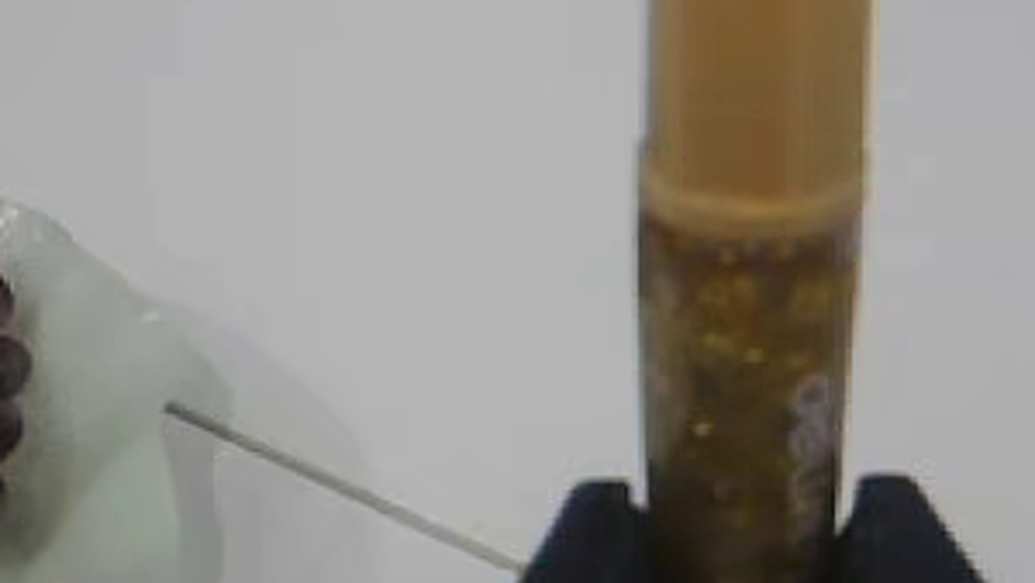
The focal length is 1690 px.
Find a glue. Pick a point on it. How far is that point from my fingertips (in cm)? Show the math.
Where the fingertips would meet: pixel (735, 531), depth ≈ 12.1 cm
Glue: pixel (757, 243), depth ≈ 10.0 cm
Ahead = object depth - fingertip depth = 10.0 - 12.1 = -2.1 cm
Right of the fingertips ≈ 0.2 cm
Down from the fingertips ≈ -2.1 cm
Total distance = √(ahead² + right² + down²) = √((-2.1)² + 0.2² + (-2.1)²) = 3.0 cm
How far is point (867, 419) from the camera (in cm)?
54.4
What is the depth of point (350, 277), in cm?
56.3
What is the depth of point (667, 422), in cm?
10.7
